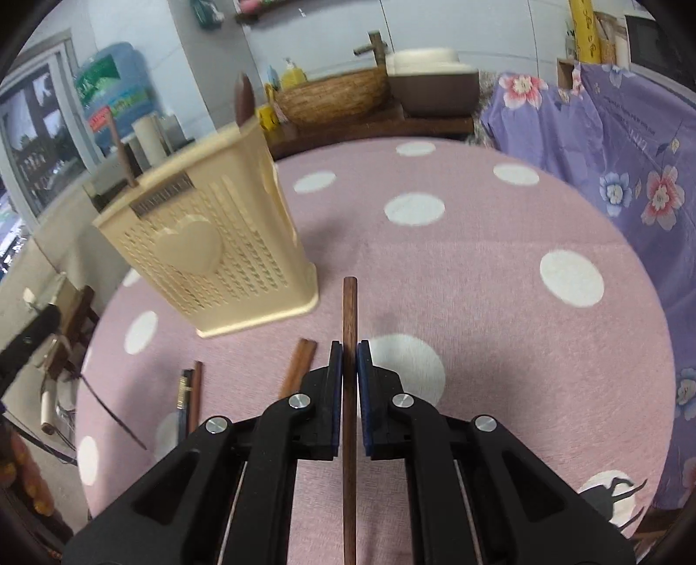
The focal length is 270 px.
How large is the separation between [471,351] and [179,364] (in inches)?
10.40

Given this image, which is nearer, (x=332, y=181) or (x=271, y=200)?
(x=271, y=200)

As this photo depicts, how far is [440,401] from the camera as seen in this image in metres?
0.15

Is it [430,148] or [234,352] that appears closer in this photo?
[234,352]

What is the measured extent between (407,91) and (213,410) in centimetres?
69.8

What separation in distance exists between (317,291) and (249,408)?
11.7cm

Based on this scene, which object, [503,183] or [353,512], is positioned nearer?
[353,512]

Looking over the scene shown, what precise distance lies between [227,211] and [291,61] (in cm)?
112.2

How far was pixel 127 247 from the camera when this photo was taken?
0.494ft

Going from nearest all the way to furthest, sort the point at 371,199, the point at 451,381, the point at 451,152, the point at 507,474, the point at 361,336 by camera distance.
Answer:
the point at 507,474
the point at 451,381
the point at 361,336
the point at 371,199
the point at 451,152

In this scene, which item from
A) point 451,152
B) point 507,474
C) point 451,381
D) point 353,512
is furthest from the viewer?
point 451,152

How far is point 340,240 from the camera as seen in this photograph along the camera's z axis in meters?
0.29

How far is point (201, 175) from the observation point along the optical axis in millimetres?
129

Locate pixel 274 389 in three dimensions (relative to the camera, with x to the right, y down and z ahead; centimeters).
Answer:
(-5.6, 8.1, 18.6)

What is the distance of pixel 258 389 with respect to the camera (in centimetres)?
18.8

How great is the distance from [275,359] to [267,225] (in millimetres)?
107

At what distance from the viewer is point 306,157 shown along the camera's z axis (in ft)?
1.69

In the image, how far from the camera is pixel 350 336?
129mm

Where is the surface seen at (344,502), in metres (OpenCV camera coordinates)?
(-0.001, 0.098, 0.089)

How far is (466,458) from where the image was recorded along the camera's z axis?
5.7cm

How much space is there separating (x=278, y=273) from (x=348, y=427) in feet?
0.41

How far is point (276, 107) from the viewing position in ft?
2.90

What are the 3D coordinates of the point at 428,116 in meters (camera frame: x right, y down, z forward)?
(0.200, -0.414, 0.554)
